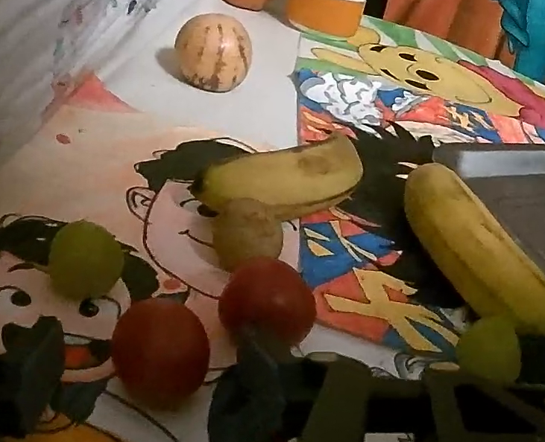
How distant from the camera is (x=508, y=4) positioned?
2.566 ft

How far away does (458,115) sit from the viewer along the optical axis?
41.0cm

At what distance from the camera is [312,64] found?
46.0 centimetres

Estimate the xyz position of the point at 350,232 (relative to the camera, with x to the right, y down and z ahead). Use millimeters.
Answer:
(37, 6, 262)

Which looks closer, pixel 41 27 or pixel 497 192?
pixel 41 27

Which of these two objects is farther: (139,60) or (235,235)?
(139,60)

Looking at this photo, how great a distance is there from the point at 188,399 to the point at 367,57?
44.0 cm

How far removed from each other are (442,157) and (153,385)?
0.822 ft

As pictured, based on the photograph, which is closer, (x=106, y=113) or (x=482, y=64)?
(x=106, y=113)

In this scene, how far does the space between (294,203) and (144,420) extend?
118 mm

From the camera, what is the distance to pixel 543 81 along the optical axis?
839 millimetres

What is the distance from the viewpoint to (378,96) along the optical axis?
40.7cm

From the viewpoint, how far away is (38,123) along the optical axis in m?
0.211

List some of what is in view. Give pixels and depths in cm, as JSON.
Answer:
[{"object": "red tomato", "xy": [160, 354], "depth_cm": 14.9}, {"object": "green grape", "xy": [86, 259], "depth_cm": 17.5}, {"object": "striped melon", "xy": [212, 53], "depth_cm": 33.8}]

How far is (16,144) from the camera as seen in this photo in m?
0.196

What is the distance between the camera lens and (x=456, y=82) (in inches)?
20.84

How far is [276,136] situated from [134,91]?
0.294 ft

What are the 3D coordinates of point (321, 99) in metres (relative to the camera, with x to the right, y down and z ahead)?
(0.037, -0.087, 0.395)
